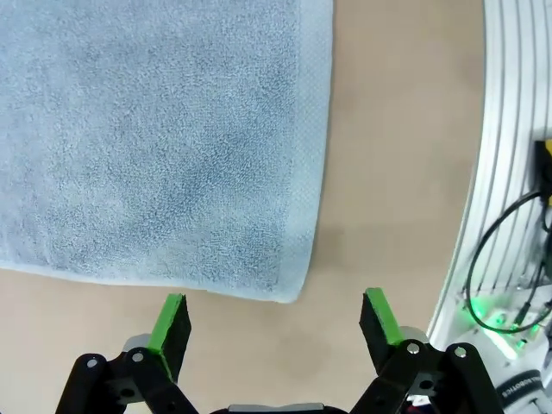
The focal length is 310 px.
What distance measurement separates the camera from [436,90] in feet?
0.48

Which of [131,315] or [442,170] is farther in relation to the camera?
[131,315]

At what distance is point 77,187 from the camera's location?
165 millimetres

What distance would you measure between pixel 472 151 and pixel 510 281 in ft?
1.09

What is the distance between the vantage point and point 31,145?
0.507 feet

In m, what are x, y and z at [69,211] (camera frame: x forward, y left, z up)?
(0.171, 0.132, 0.001)

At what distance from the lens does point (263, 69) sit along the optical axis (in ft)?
0.48

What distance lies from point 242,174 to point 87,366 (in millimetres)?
118

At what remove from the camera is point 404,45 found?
13.9cm

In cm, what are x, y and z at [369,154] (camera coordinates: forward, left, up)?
(16.0, -5.0, 3.1)

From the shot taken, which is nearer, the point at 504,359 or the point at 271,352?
the point at 271,352

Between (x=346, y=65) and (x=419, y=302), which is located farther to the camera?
(x=419, y=302)

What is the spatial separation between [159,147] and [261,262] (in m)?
0.09

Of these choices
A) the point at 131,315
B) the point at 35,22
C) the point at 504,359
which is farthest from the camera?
the point at 504,359

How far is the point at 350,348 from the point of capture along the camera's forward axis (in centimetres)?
21.0

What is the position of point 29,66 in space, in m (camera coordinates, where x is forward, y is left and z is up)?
(0.136, 0.153, 0.091)

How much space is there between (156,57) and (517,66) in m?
0.38

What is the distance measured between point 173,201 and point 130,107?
2.28 inches

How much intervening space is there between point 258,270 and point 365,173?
83 millimetres

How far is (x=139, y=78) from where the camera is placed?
14.5 centimetres

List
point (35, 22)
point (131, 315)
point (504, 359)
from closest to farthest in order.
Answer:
point (35, 22), point (131, 315), point (504, 359)

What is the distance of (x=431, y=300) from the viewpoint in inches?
7.69

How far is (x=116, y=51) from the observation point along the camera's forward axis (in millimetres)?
138
